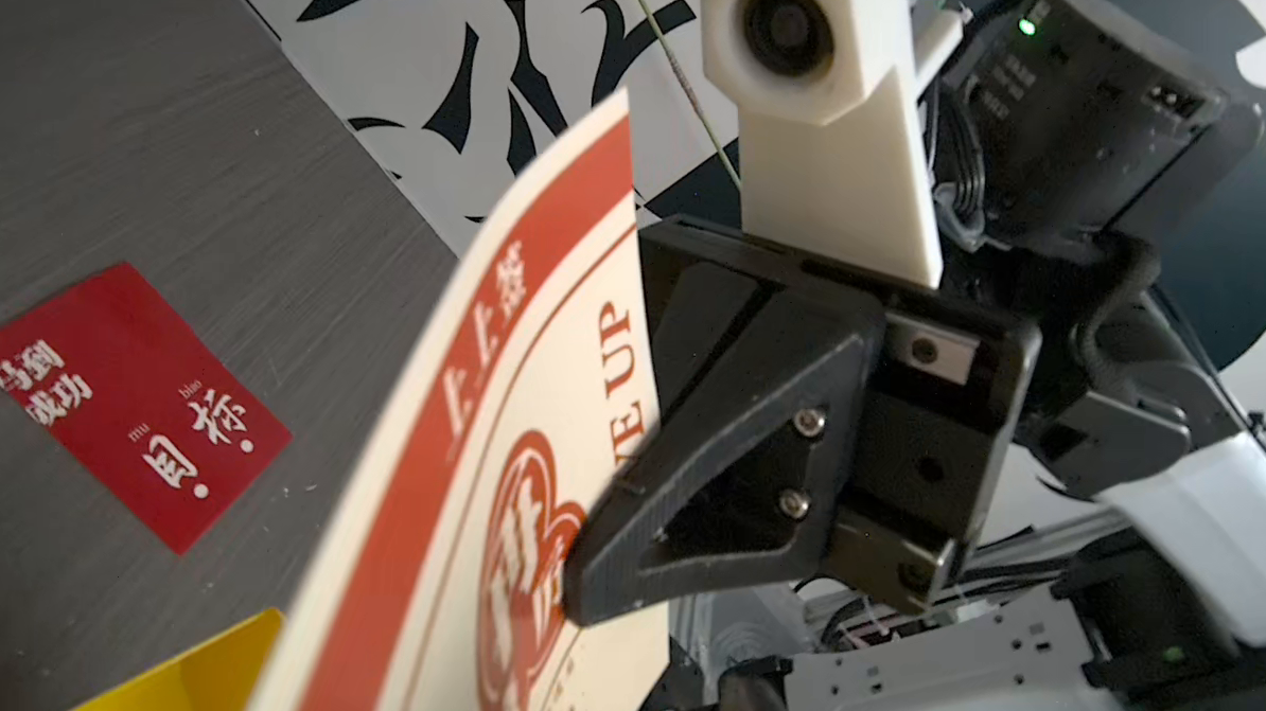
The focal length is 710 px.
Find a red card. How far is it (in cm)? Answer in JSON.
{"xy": [105, 368], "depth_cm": 39.8}
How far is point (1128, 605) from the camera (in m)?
0.40
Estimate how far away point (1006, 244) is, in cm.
20.7
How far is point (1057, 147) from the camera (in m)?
0.19
